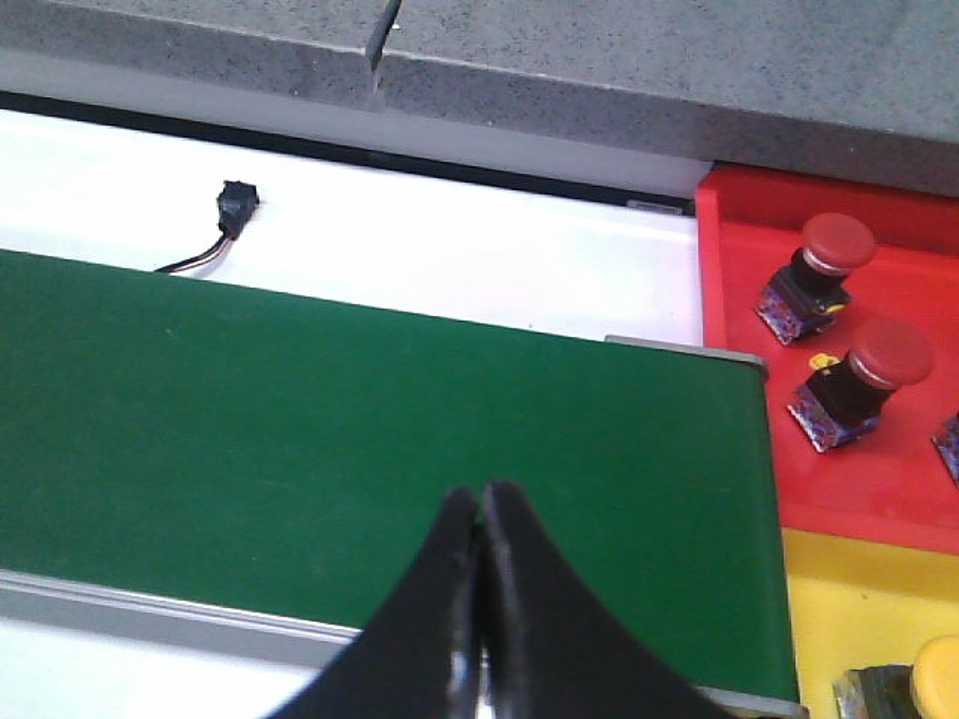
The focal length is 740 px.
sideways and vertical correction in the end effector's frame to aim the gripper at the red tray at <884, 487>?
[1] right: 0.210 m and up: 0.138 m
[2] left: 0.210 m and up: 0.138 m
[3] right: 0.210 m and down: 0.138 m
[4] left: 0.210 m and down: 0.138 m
3

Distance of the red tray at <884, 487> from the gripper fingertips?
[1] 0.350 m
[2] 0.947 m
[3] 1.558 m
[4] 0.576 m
1

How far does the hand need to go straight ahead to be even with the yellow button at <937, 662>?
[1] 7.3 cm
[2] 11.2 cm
2

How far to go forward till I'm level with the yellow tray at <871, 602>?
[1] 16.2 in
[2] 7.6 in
2

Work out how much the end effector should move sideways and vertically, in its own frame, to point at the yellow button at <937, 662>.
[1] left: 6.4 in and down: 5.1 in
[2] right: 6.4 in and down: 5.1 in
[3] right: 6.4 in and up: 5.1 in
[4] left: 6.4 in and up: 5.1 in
2

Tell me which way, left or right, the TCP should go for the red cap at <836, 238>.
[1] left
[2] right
2

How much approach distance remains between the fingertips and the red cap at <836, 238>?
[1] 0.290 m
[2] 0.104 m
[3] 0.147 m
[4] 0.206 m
1

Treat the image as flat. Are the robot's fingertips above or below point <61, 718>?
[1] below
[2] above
2

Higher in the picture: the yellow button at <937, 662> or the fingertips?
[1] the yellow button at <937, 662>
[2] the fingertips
2

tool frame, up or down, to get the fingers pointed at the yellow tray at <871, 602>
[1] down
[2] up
1

